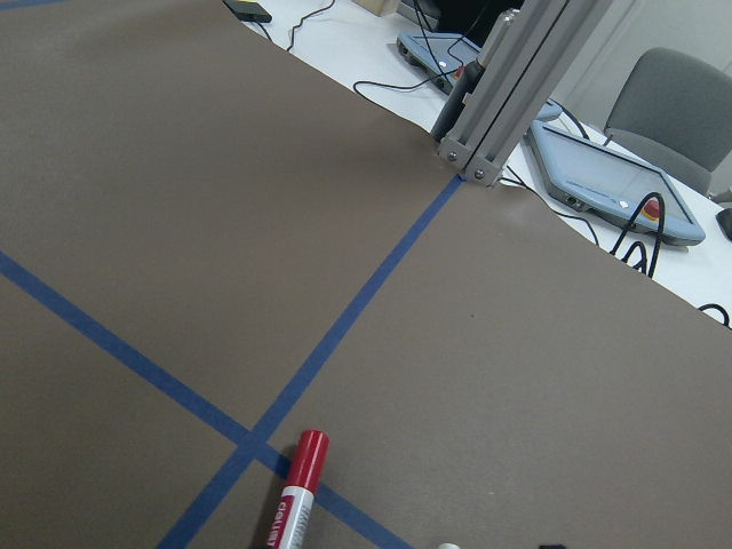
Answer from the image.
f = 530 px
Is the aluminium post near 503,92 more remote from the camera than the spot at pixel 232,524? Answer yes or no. yes
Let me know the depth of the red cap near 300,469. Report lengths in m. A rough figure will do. 0.26 m
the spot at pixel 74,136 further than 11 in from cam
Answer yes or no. yes
